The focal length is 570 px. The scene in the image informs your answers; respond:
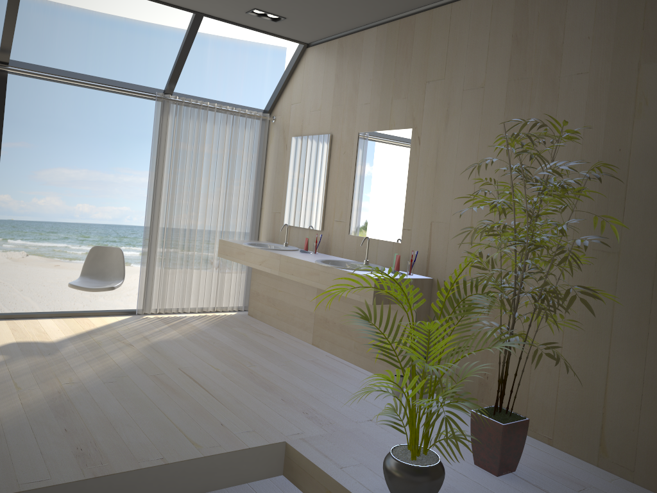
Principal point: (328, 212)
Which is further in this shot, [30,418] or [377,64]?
[377,64]

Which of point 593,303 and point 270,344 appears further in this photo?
point 270,344

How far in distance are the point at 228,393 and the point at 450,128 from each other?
2.28m

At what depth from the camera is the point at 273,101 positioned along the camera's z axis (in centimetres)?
593

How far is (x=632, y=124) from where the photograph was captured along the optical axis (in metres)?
2.92

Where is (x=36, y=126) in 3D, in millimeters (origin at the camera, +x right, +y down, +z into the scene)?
(-7155, -2100, 13935)

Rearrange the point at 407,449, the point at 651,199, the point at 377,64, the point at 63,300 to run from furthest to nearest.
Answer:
the point at 63,300, the point at 377,64, the point at 651,199, the point at 407,449

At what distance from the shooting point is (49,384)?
337 cm

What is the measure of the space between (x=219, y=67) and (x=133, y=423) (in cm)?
1380

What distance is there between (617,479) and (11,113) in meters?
14.6

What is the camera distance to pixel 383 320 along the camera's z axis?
13.7 ft

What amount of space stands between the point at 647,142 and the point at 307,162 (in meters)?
3.09

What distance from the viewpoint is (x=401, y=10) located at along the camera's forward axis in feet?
14.3

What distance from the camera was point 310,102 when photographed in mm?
5435

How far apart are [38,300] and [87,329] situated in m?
10.9

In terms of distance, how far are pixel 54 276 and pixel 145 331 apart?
10.9 meters

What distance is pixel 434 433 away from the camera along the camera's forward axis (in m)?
3.18

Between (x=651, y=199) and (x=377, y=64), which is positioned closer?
(x=651, y=199)

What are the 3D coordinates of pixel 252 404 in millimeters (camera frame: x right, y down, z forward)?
(-450, 1134, 3361)

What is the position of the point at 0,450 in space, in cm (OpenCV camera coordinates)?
(-144, 105, 250)

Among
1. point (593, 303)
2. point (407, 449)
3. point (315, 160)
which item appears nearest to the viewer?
point (407, 449)

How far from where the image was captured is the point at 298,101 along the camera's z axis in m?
5.62

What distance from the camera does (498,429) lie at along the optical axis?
8.83ft
